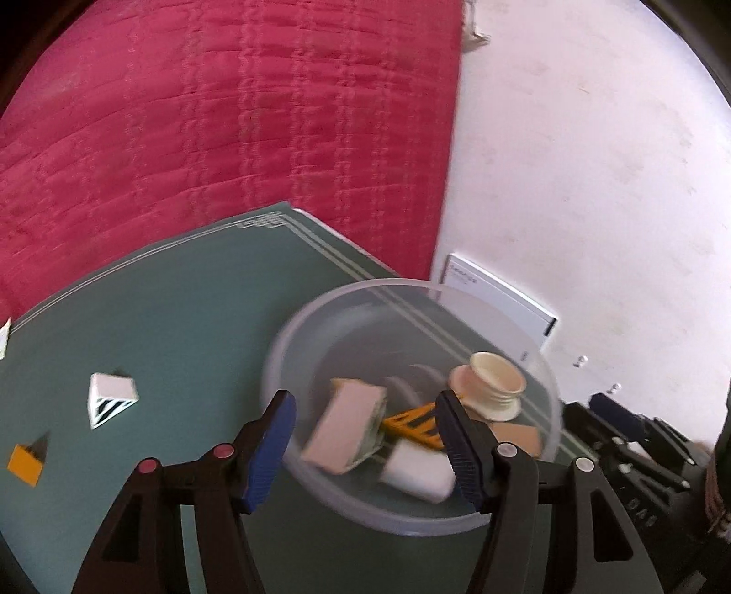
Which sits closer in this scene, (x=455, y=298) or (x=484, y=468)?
(x=484, y=468)

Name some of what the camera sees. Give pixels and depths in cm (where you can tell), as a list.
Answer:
- green mat [160, 320]: 25.2 cm
- white scrap [3, 338]
- clear plastic bowl [366, 286]
- small orange block [25, 462]
- cream threaded lid [491, 384]: 18.5 cm
- white block [418, 471]: 15.0 cm

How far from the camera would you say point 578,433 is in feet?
0.43

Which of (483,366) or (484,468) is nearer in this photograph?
(484,468)

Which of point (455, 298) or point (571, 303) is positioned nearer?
point (455, 298)

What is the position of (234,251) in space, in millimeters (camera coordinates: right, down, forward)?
(-190, -99, 365)

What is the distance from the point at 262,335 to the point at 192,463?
0.20 meters

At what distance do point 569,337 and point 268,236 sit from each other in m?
0.79

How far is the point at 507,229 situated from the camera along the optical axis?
69.8cm

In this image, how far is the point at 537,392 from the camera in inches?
8.01

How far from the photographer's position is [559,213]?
1.812 ft

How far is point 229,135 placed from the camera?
1.193ft

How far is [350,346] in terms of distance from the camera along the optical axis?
0.24 meters

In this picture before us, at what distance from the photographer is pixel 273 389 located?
17.3 cm

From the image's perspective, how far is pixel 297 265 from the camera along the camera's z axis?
1.141 feet

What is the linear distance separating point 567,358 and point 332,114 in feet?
2.85

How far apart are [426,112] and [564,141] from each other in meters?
0.36

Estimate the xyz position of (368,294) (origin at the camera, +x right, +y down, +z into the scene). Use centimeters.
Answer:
(0.2, -2.5, 27.0)
